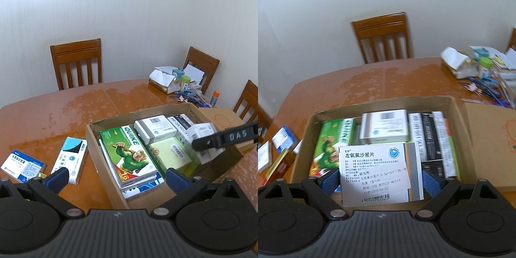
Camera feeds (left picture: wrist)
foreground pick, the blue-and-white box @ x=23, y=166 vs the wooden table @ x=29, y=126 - the blue-and-white box
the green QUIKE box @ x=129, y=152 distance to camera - 10.9 in
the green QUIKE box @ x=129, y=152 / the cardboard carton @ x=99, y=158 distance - 2.4 in
